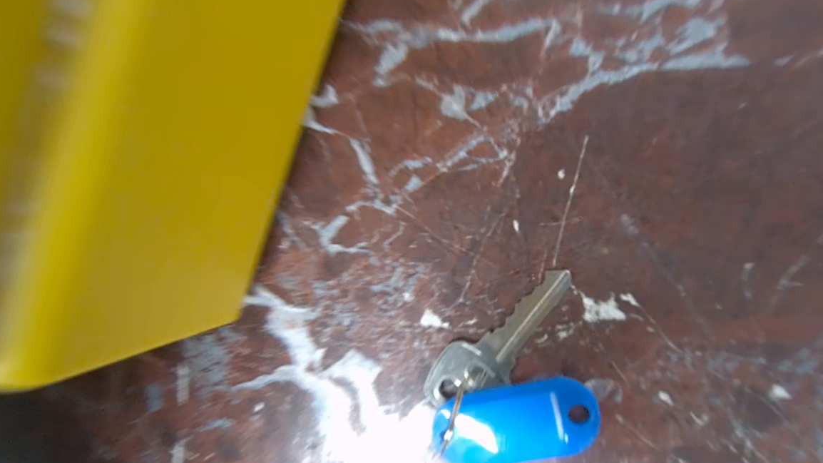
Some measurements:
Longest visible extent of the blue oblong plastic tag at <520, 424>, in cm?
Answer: Around 4.2 centimetres long.
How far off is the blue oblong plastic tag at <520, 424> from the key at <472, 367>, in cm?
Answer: 2.1 centimetres or so.
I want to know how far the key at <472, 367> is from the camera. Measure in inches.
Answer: Around 5.7 inches.
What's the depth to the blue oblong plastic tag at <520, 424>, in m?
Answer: The camera is 0.135 metres from the blue oblong plastic tag at <520, 424>.
